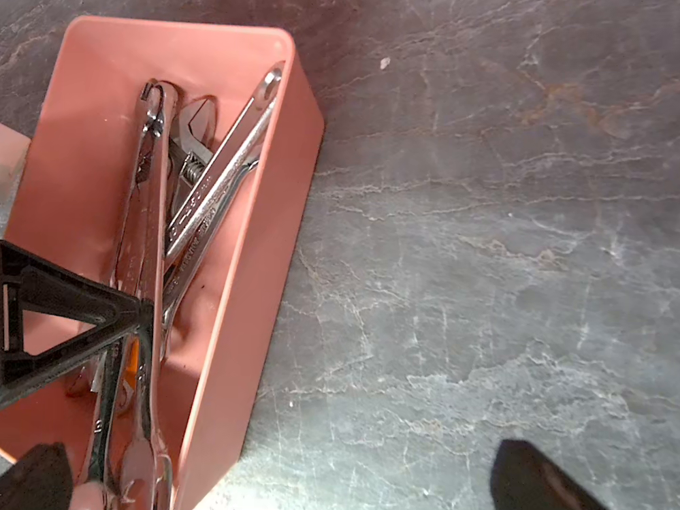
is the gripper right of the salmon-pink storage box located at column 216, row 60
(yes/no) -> yes
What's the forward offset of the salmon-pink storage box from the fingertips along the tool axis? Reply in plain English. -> The remaining forward travel before the fingers are even with the salmon-pink storage box is 22.0 cm.
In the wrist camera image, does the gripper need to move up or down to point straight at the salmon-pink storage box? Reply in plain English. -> In the wrist camera frame, the gripper points at the salmon-pink storage box by going up.
